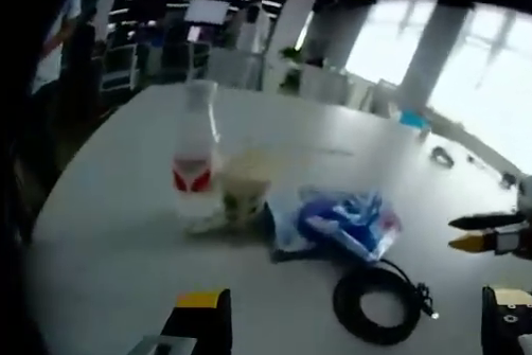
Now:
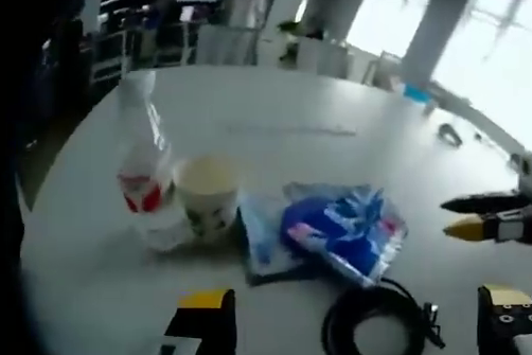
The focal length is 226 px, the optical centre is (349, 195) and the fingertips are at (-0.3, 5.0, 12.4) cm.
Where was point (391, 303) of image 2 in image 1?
[391, 282]
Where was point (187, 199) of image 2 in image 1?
[227, 187]
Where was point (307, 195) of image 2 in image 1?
[318, 197]
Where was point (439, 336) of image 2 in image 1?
[431, 307]
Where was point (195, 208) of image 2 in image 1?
[236, 193]
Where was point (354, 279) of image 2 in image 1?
[359, 255]
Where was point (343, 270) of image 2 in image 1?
[350, 246]
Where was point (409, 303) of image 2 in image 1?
[405, 283]
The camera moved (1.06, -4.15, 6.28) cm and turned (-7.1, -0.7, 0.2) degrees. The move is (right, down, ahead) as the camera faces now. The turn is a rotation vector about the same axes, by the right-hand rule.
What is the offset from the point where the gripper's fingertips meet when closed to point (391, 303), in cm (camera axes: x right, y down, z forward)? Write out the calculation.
Same point in image 1: (391, 282)
Lens distortion: too large to triangulate
Estimated depth ≈ 22.3 cm
Right of the camera ≈ 4.6 cm
Down from the camera ≈ 11.8 cm
From the fingertips = (right, down, depth) − fingertips = (4.6, 11.8, 22.3) − (-0.3, 5.0, 12.4) = (4.9, 6.8, 9.9) cm
Between the fingers? no
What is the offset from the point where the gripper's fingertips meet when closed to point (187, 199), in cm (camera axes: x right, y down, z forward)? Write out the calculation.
Same point in image 1: (227, 187)
Lens distortion: too large to triangulate
Estimated depth ≈ 15.6 cm
Right of the camera ≈ -13.8 cm
Down from the camera ≈ 0.4 cm
From the fingertips = (right, down, depth) − fingertips = (-13.8, 0.4, 15.6) − (-0.3, 5.0, 12.4) = (-13.5, -4.6, 3.2) cm
Between the fingers? no
